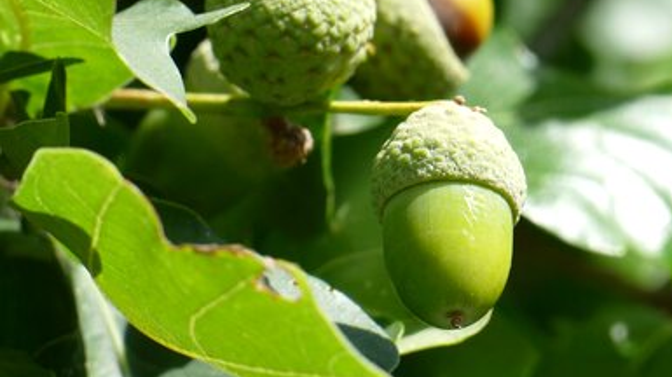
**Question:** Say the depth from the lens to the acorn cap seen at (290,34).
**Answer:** approximately 26.4 cm

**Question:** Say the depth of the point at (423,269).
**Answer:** approximately 24.3 cm

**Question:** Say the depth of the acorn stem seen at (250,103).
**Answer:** approximately 27.3 cm

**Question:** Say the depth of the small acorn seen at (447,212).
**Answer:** approximately 24.6 cm

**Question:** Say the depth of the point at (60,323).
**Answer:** approximately 27.6 cm

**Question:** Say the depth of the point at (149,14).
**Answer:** approximately 25.7 cm

